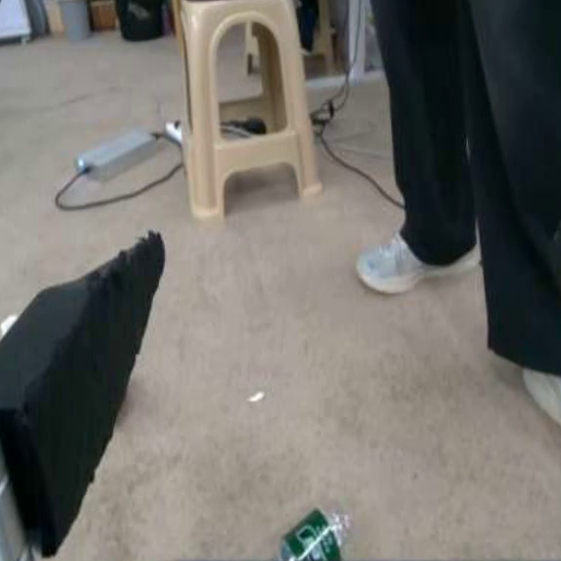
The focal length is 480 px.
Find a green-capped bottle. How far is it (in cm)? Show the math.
Location: (316, 542)
Edges: (287, 534), (343, 544)
Apparent size = sqrt((343 - 287)^2 + (544 - 534)^2) = 57 px
Physical size: about 7.0 cm
Distance from the camera = focal length * physical size / apparent size = 480 * 7.0 / 57 = 58.9 cm
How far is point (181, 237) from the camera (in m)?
1.265
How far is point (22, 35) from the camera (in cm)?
349.8
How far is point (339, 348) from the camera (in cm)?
92.2
